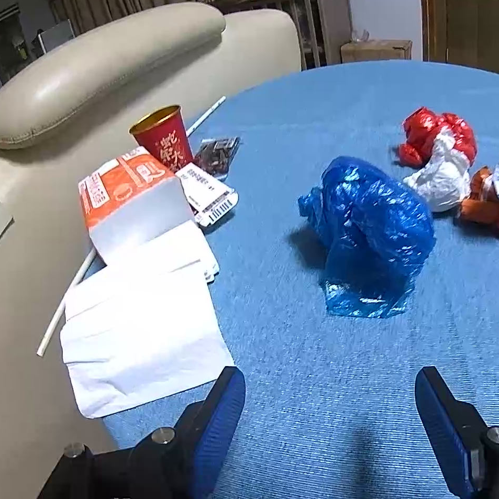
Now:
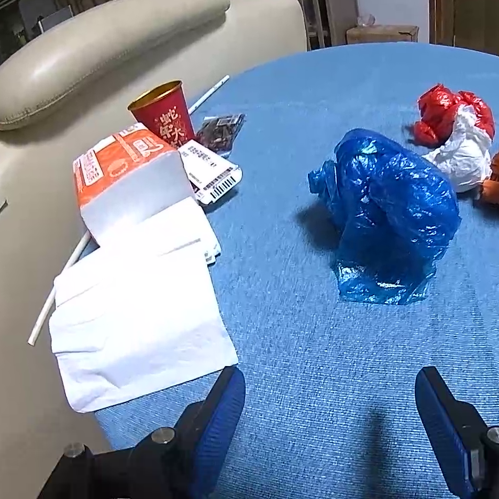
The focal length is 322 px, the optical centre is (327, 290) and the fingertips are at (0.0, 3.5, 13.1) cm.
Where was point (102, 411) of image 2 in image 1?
[110, 416]
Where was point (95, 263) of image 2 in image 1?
[102, 280]
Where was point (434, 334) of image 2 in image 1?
[413, 344]
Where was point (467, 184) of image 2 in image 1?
[447, 204]
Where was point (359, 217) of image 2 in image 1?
[343, 239]
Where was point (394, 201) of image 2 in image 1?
[372, 224]
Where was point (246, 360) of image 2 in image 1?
[242, 369]
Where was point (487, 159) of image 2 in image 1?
[466, 180]
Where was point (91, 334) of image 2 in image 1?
[100, 346]
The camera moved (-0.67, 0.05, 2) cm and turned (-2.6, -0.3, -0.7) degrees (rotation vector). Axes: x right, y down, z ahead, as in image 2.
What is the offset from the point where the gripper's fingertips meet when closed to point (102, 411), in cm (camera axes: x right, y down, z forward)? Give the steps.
Match in image 1: (110, 416)
Lens distortion: too large to triangulate
Depth by eye ≈ 16.3 cm
Right of the camera ≈ -14.8 cm
Down from the camera ≈ 8.0 cm
Offset = (right, down, depth) - fingertips = (-14.8, 8.0, 16.3) - (0.0, 3.5, 13.1) = (-14.8, 4.5, 3.2) cm
Is that point where the fingertips would close? no
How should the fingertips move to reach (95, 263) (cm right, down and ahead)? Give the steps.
Match in image 1: (102, 280)
Lens distortion: too large to triangulate
Depth by eye ≈ 18.9 cm
Right of the camera ≈ -16.9 cm
Down from the camera ≈ -2.0 cm
Offset = (right, down, depth) - fingertips = (-16.9, -2.0, 18.9) - (0.0, 3.5, 13.1) = (-16.9, -5.5, 5.8) cm
Is that point where the fingertips would close? no
